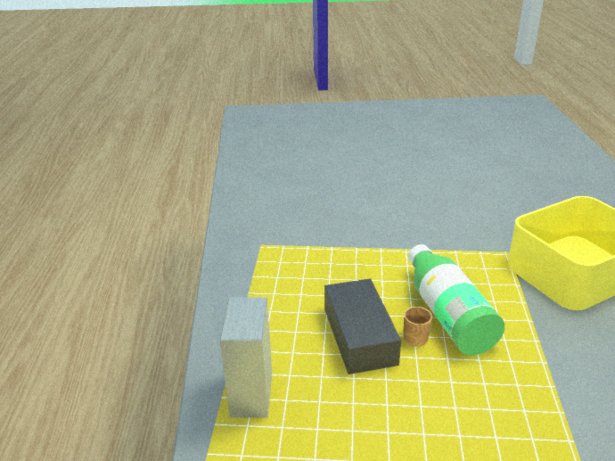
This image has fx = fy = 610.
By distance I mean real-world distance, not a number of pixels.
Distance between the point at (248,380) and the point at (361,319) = 6.2 inches
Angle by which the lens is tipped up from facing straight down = 57°
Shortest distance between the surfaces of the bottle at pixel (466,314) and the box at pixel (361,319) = 2.2 inches
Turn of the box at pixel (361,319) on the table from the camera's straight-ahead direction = 11°
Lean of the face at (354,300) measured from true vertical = 90°
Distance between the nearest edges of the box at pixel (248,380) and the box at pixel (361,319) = 3.2 inches
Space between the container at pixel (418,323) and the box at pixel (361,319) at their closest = 0.7 inches
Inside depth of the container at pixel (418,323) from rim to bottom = 1.1 inches
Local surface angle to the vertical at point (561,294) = 0°
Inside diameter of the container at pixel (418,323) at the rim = 1.1 inches
